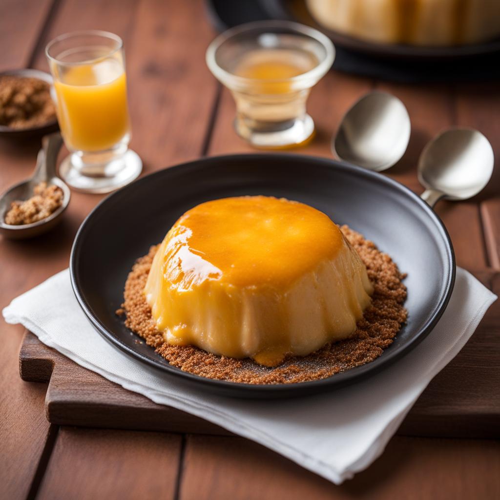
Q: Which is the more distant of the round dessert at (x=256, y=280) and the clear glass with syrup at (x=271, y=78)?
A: the clear glass with syrup
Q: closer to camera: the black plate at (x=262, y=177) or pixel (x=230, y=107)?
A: the black plate at (x=262, y=177)
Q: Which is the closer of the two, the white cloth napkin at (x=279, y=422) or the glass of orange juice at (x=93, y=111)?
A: the white cloth napkin
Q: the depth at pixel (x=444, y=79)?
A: about 28.4 inches
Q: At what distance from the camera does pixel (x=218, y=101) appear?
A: about 28.9 inches
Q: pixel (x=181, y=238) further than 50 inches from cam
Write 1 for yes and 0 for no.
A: 0
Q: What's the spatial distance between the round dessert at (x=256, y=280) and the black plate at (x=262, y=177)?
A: about 4.9 inches
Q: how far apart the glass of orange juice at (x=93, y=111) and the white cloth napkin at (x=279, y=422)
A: about 10.2 inches
